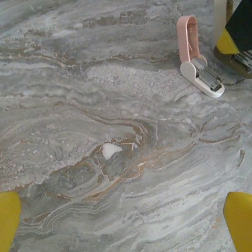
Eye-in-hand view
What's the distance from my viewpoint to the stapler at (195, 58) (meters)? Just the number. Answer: 0.282
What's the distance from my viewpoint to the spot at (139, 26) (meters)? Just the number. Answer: 0.352
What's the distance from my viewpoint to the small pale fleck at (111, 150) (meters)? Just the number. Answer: 0.229
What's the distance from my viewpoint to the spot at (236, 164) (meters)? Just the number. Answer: 0.233
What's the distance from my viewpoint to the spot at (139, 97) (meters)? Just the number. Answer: 0.272
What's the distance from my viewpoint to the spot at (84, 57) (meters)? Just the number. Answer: 0.304
